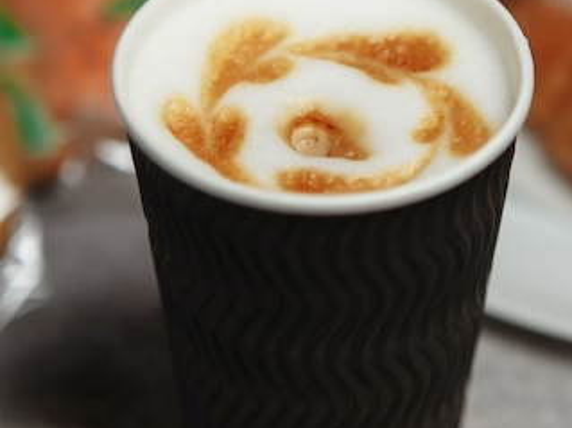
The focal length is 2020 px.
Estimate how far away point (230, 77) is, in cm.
43.2
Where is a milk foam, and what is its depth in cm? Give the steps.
Location: (320, 74)
Edges: (133, 70), (506, 77)
Size in the image = √((506 - 133)² + (77 - 70)²) = 373 px
True size ≈ 8.0 cm
Distance = focal length · true size / size in the image = 2020 · 8.0 / 373 = 43.3 cm
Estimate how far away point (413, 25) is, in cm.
44.8
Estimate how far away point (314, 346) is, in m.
0.423
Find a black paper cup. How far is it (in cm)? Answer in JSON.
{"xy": [323, 307], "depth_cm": 41.5}
